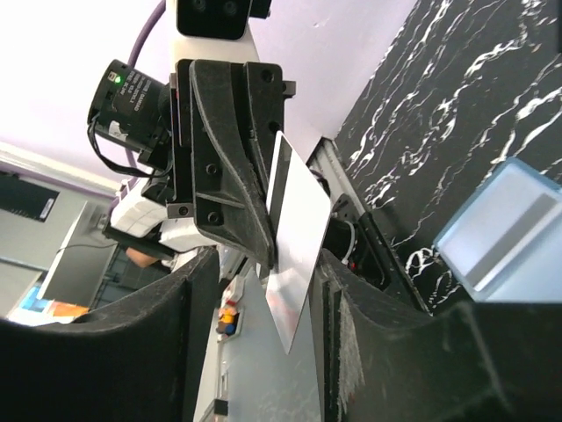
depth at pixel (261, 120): 0.19m
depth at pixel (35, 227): 2.76m
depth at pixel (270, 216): 0.16m
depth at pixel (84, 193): 0.70m
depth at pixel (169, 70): 0.59m
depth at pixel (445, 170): 0.36m
